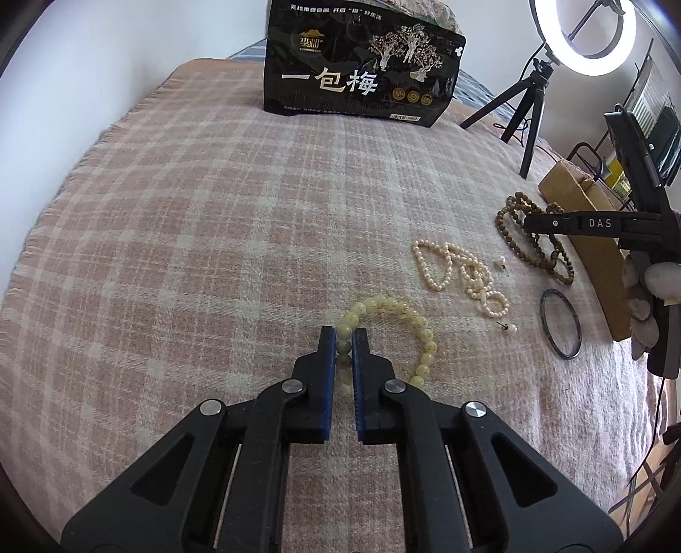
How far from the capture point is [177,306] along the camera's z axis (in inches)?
4.79

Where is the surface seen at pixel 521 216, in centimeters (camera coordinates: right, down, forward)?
(19.9, -5.7, 23.7)

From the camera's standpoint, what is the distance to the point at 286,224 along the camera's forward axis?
165 millimetres

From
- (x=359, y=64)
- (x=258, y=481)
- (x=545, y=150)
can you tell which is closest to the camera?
(x=258, y=481)

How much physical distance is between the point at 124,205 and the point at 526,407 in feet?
1.07

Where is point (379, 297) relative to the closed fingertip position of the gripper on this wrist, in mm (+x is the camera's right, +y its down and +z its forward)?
(22, -18, 20)

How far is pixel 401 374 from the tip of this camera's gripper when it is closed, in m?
0.04

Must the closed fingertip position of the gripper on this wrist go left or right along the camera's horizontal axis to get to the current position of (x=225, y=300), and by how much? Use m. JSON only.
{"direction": "left", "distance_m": 0.062}

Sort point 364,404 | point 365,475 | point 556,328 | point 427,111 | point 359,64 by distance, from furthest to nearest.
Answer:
point 427,111, point 359,64, point 556,328, point 365,475, point 364,404

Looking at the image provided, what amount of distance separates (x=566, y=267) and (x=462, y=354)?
20.3 centimetres

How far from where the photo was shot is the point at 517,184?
0.29 m

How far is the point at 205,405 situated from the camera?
60 mm

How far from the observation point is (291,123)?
0.789ft

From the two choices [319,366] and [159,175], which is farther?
[159,175]

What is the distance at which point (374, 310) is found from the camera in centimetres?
14.6

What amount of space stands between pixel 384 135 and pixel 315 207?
151mm

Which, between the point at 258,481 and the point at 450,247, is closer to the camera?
the point at 258,481

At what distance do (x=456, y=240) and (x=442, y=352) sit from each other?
0.308ft

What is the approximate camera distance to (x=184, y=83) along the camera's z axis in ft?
0.92

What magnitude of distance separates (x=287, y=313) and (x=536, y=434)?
19.1 cm

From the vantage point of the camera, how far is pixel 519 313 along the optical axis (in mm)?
167

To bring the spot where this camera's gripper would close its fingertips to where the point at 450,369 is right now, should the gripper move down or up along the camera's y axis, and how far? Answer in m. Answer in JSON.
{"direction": "down", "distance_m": 0.024}

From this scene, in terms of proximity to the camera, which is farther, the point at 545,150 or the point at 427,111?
the point at 545,150

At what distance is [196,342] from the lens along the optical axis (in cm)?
11.5

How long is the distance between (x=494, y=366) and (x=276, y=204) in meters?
0.18

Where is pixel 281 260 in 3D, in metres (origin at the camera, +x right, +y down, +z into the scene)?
(-0.035, -0.004, 0.150)

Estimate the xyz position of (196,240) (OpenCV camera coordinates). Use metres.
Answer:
(-0.090, -0.017, 0.145)
